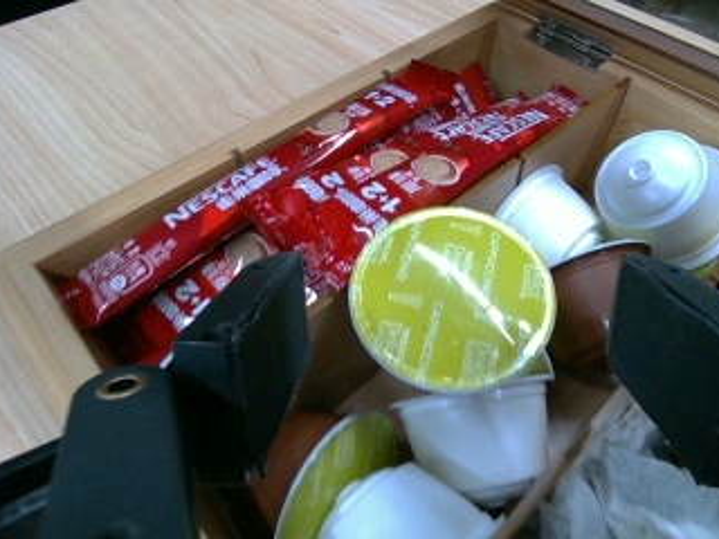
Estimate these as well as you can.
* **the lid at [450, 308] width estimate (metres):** 0.051
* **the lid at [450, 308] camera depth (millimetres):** 121
